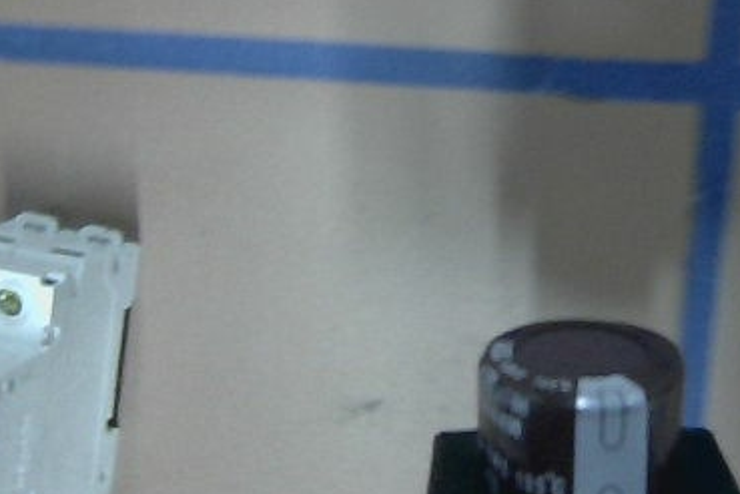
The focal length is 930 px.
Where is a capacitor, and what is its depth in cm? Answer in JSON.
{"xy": [580, 396], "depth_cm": 12.8}
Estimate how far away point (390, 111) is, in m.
0.232
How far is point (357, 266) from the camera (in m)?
0.238
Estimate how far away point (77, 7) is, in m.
0.234
